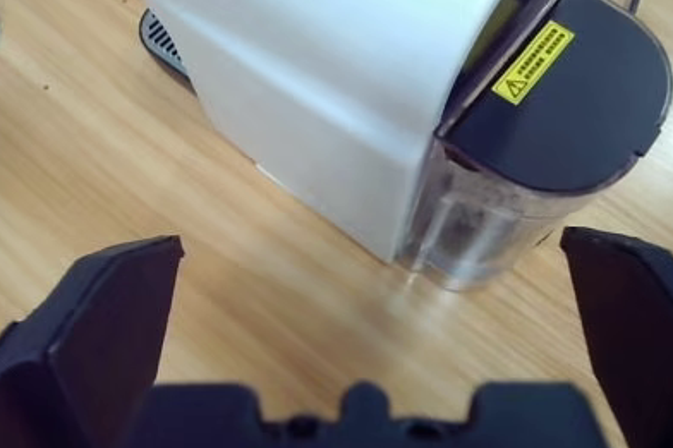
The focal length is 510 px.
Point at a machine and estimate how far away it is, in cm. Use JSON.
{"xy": [315, 18], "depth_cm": 19.8}
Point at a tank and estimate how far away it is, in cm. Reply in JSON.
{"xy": [538, 119], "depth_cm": 20.4}
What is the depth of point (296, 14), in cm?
20.3
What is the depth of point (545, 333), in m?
0.350
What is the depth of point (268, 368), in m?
0.336
